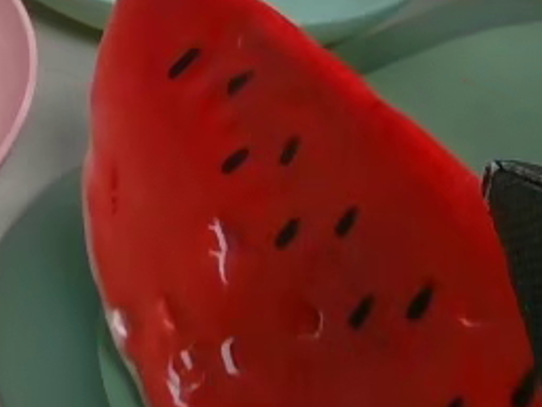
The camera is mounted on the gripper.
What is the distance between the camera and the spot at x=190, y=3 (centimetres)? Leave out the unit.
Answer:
15.4
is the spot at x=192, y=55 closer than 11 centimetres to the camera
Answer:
nope
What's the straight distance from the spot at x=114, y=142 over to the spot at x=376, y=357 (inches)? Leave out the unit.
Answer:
2.6
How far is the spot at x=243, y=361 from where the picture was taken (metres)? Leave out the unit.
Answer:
0.154
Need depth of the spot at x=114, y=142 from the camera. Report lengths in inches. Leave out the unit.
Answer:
6.6
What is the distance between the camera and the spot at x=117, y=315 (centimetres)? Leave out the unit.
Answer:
17.2
